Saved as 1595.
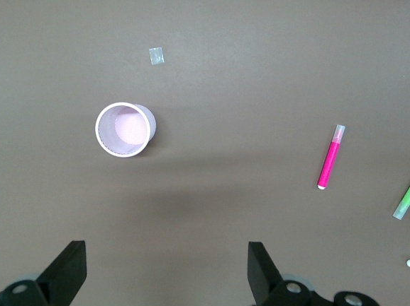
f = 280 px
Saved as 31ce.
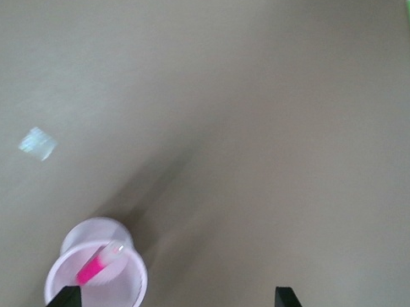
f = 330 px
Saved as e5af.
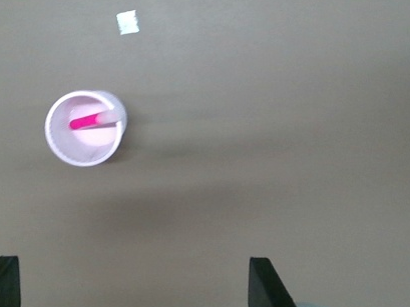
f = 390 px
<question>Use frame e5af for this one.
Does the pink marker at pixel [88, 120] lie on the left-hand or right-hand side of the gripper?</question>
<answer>Left, that's it.</answer>
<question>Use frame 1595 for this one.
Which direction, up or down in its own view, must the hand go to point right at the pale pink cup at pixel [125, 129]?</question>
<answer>The gripper should go up.</answer>
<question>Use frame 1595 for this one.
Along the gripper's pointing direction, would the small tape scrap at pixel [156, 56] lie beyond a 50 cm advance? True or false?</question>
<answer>false</answer>
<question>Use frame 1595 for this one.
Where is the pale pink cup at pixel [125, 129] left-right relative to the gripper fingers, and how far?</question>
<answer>Should be 10.6 cm left.</answer>
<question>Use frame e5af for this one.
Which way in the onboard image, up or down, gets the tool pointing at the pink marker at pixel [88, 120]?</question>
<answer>Head up to aim at the pink marker at pixel [88, 120].</answer>
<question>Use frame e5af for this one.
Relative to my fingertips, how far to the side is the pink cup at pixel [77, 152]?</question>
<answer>10.1 cm left, roughly.</answer>
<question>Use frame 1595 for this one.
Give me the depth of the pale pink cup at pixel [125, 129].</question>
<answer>I'd estimate 53.2 cm.</answer>
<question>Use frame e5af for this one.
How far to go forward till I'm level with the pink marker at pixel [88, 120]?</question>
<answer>It's 36.3 cm.</answer>
